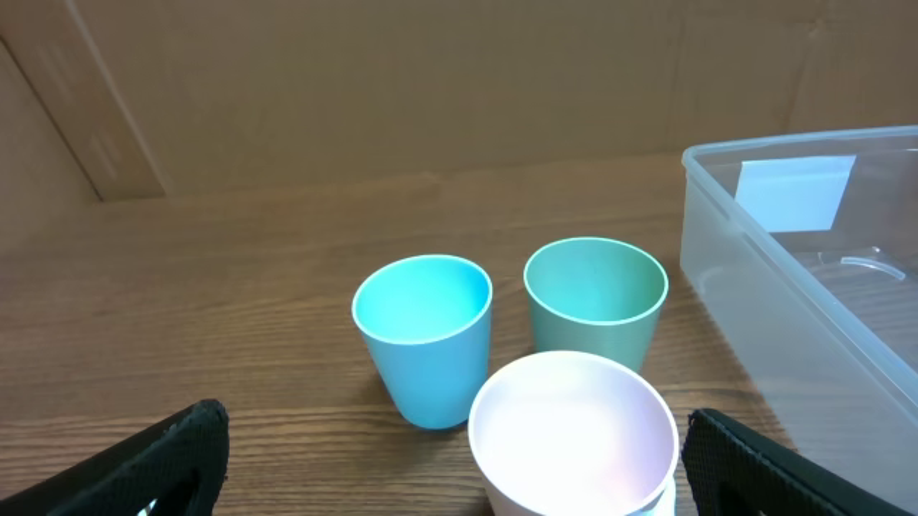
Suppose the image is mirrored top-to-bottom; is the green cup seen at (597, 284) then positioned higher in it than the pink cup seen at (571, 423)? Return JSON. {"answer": "no"}
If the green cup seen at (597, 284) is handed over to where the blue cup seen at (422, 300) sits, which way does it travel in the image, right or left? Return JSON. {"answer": "left"}
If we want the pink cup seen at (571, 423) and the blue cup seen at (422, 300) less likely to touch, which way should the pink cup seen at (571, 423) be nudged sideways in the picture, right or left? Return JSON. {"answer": "right"}
